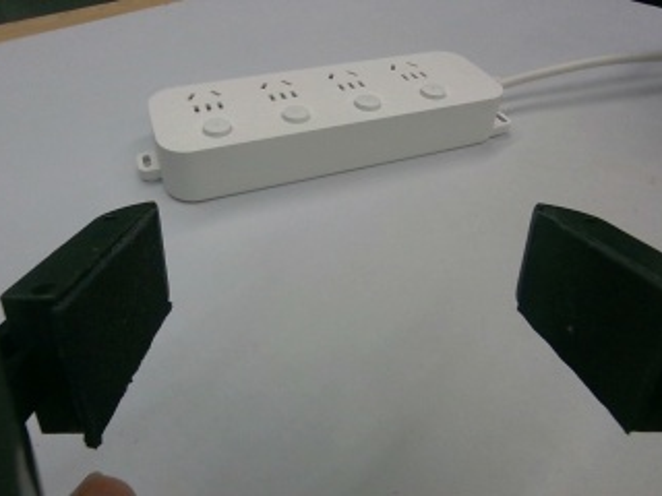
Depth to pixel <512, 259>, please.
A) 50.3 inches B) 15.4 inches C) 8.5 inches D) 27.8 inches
C
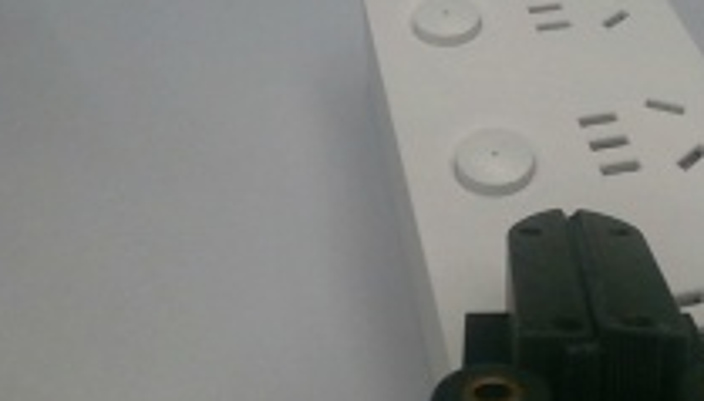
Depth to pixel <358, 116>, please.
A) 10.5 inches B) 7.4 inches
B
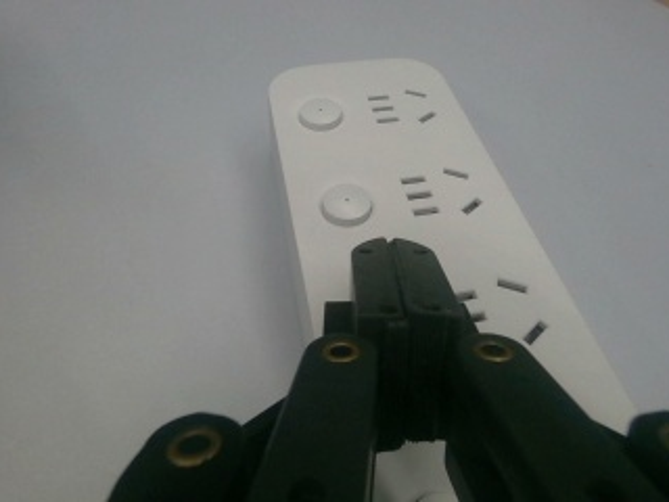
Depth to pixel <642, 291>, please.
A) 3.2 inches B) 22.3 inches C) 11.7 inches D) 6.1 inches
D
